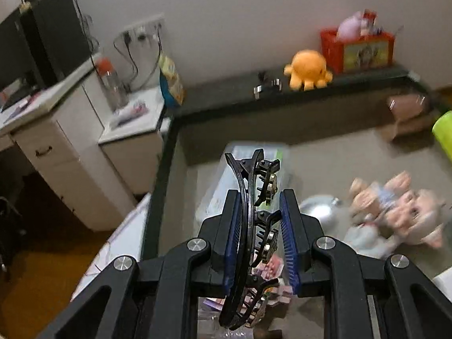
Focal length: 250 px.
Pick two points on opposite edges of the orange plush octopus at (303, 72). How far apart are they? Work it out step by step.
Actual size ≈ 16.9 cm
Endpoints: (289, 79), (326, 62)
Size in pixels = √((326 − 289)² + (79 − 62)²) = 41 px
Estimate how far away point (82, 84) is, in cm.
82.1
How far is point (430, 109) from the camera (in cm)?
21.3
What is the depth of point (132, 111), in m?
0.974
